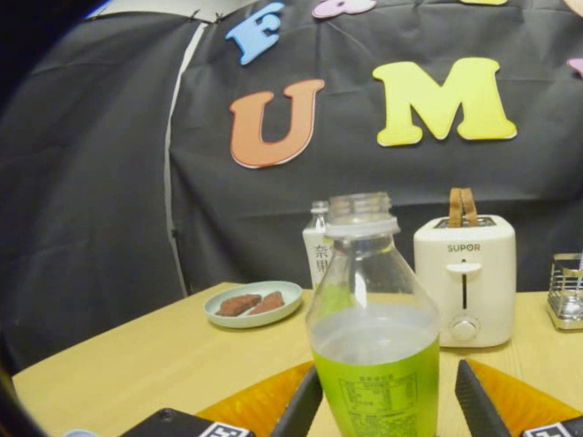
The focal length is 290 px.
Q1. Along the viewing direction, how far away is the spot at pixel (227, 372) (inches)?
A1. Maybe 13.3 inches.

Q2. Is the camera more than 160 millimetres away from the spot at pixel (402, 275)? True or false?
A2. False

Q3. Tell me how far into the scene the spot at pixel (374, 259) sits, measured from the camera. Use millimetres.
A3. 121 millimetres, roughly.

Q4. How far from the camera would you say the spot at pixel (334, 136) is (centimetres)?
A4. About 69.6 centimetres.

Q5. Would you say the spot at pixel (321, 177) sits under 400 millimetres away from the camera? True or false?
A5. False

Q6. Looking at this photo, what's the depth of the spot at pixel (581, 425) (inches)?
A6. Somewhere near 1.0 inches.

